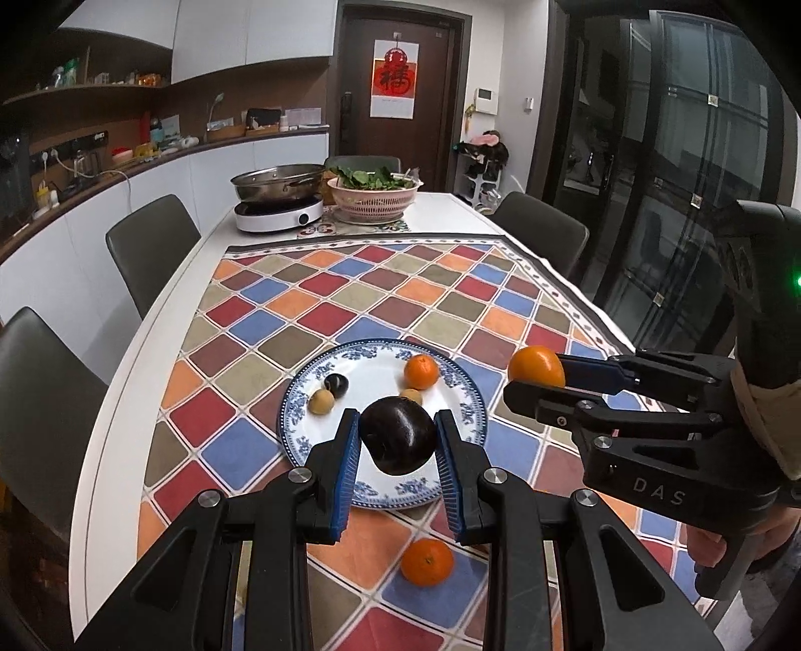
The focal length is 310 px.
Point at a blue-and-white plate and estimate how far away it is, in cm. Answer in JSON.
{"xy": [371, 364], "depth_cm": 37.1}
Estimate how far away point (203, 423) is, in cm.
28.6
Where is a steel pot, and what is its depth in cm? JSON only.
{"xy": [282, 184], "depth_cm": 61.9}
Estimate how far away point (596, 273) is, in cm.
141.8
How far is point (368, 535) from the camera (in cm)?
22.1
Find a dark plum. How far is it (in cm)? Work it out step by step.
Pixel: (396, 430)
Endpoints: (379, 399), (418, 467)
Span in pixels = √((418 - 379)² + (467 - 399)²) = 78 px
Actual span ≈ 2.8 cm
Distance = focal length · actual span / span in pixels = 310 · 2.8 / 78 = 11.1 cm
